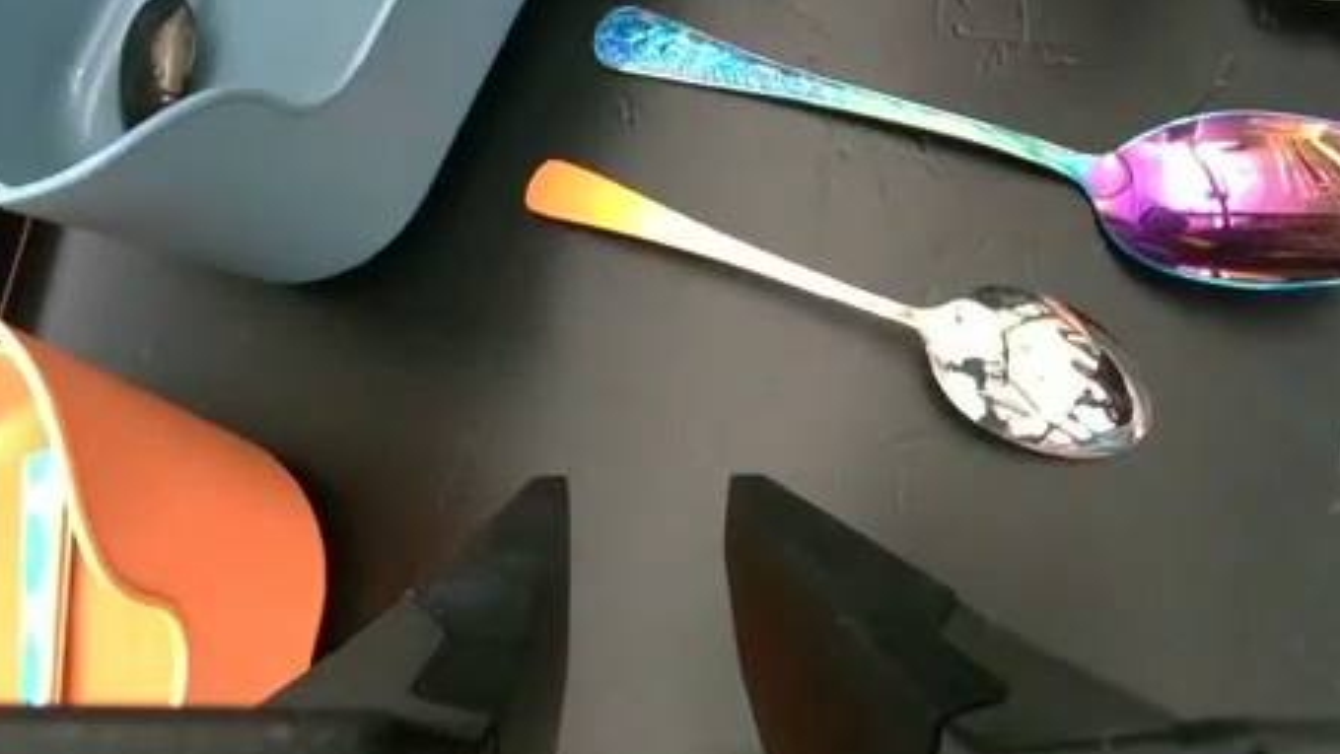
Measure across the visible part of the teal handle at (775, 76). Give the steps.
True span ≈ 13.9 cm
Edges: (595, 31), (1086, 154)
Span in the image = √((1086 - 595)² + (154 - 31)²) = 506 px
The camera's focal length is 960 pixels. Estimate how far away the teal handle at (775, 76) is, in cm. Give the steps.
Depth = focal length × true span / span in the image = 960 × 13.9 / 506 = 26.4 cm
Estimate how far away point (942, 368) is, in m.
0.228
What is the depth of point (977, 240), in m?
0.242
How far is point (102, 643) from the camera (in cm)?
28.9
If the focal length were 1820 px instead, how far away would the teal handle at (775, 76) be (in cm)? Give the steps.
Depth = focal length × true span / span in the image = 1820 × 13.9 / 506 = 50.0 cm
